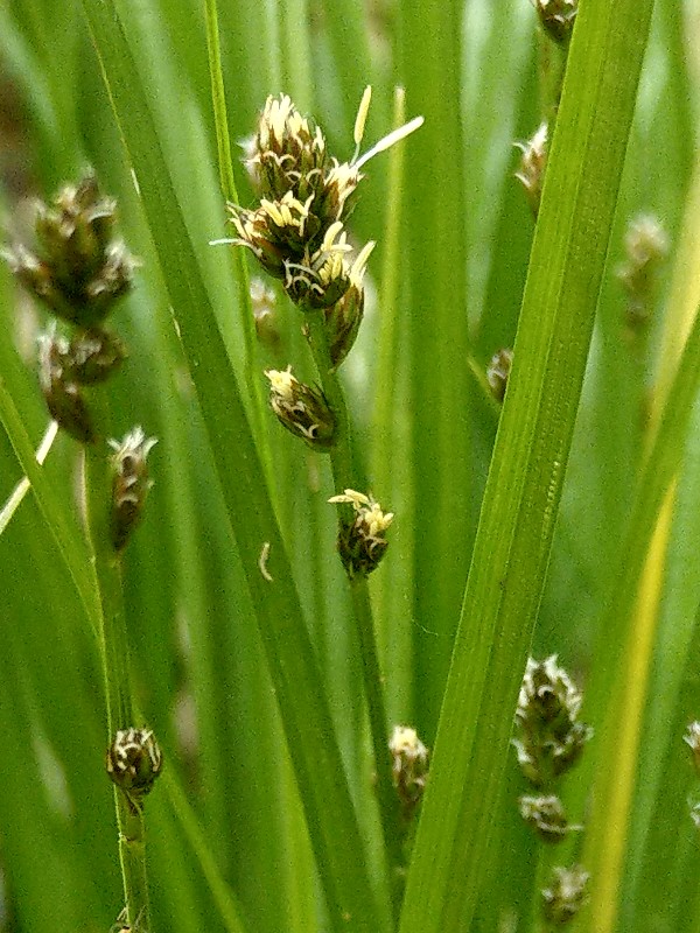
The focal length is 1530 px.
Quick one: depth of the cluster of spikelets at [312, 276], in inches?

About 3.2 inches

As seen in the photo, which lies farther from the camera: the point at [446, 358] or the thin stem at [361, 598]?

The point at [446, 358]

i need the depth for the point at [120, 696]
Measure in inches.

About 3.5 inches

